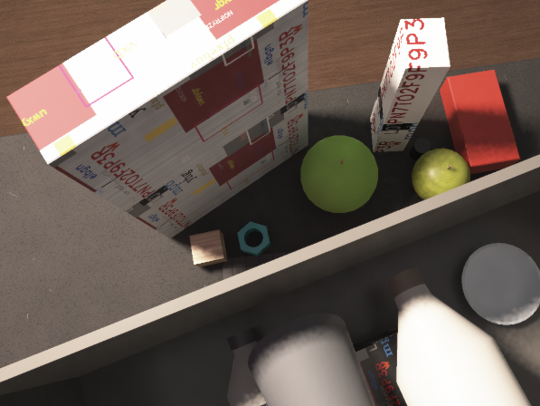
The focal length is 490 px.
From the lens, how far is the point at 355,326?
518 mm

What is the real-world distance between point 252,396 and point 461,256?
0.267 metres

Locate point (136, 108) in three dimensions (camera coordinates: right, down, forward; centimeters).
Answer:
(-8.1, -5.8, 30.5)

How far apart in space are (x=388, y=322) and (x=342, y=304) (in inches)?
2.06

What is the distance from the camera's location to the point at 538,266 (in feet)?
1.697

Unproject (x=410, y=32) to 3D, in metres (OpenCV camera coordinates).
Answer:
(0.112, -0.135, 0.382)

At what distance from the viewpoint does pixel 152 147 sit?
1.172ft

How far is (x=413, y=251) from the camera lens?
0.532 metres

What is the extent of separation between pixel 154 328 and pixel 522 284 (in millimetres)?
385

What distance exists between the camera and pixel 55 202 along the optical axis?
22.80 inches

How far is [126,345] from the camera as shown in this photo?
0.407m

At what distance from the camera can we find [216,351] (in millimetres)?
523

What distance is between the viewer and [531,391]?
0.489 m
